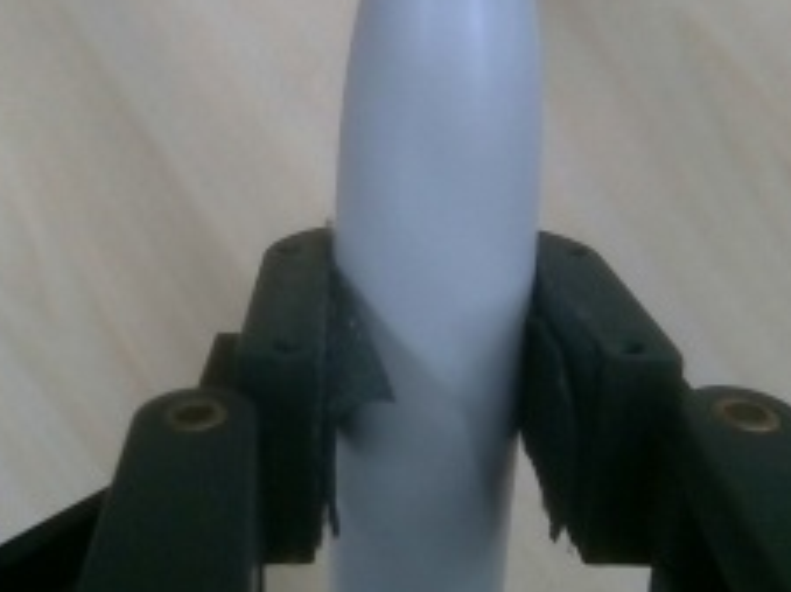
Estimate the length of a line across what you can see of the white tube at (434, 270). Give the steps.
Real span ≈ 2.1 cm
Endpoints: (343, 270), (529, 272)
Span in the image = sqrt((529 - 343)^2 + (272 - 270)^2) = 186 px
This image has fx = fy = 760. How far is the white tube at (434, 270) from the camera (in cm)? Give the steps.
Distance from the camera = focal length * real span / span in the image = 760 * 2.1 / 186 = 8.6 cm
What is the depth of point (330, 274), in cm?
9.1
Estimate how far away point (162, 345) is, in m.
0.20
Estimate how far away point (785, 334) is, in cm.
21.3
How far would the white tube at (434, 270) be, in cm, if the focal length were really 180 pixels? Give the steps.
Distance from the camera = focal length * real span / span in the image = 180 * 2.1 / 186 = 2.0 cm
